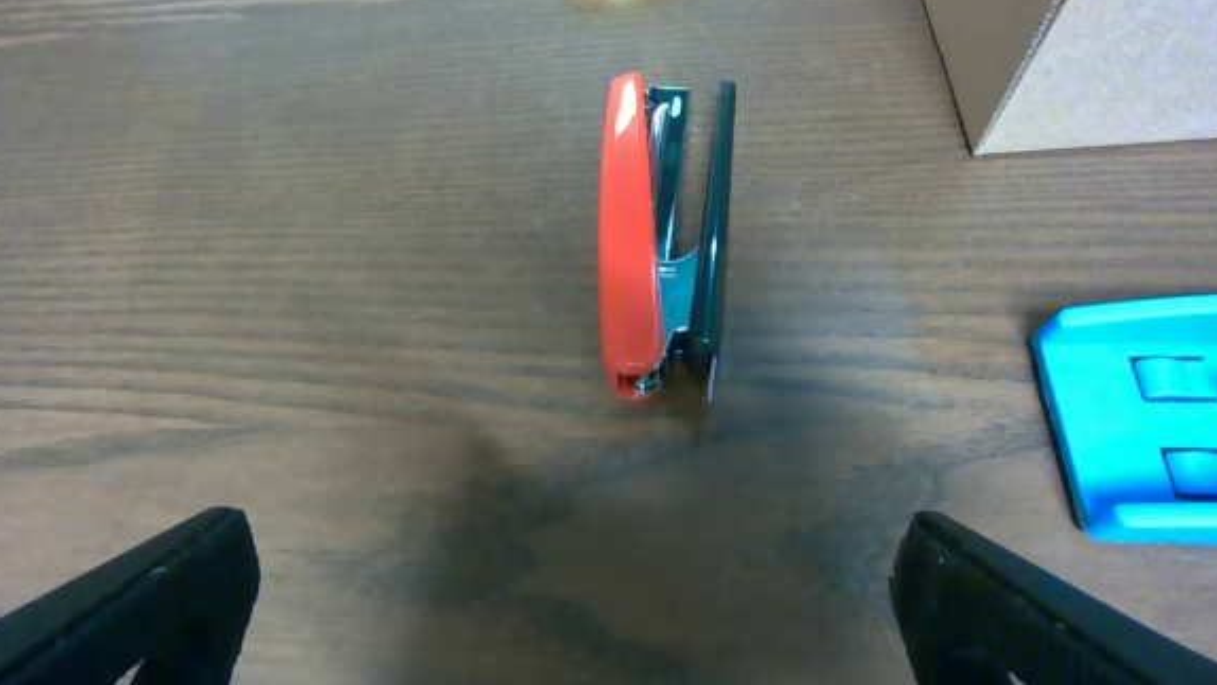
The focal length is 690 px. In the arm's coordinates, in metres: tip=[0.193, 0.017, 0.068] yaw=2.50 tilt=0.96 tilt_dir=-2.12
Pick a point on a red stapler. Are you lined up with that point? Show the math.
Red stapler: at (660, 291)
Going straight down, the gripper lands at: (608, 603)
Error right in the picture: about 0.016 m
Error up in the picture: about 0.072 m
Picture right, in the arm's axes = (cos(yaw), sin(yaw)) = (cos(2.50), sin(2.50)) = (-0.801, 0.598)
Picture up, in the arm's axes = (-sin(yaw), cos(yaw)) = (-0.598, -0.801)
Move = error right * picture right + error up * picture up = 0.016 * (-0.801, 0.598) + 0.072 * (-0.598, -0.801) = (-0.056, -0.048) m
New position = tip + move = (0.193, 0.017) + (-0.056, -0.048) = (0.137, -0.031) m
Length of the move = sqrt((-0.056)^2 + (-0.048)^2) = 0.074 m
Lined up (within 0.02 m)? 0.074 >= 0.02, so no
